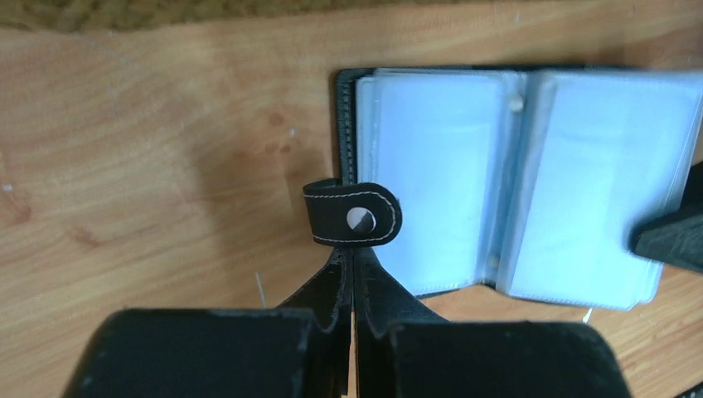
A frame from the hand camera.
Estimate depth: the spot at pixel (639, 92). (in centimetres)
14.1 cm
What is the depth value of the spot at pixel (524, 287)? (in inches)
6.5 in
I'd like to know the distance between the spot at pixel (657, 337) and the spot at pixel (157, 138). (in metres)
0.327 m
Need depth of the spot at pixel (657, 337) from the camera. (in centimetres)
24.8 cm
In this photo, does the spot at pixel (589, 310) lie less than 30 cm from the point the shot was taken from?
yes
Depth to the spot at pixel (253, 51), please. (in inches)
4.8 in
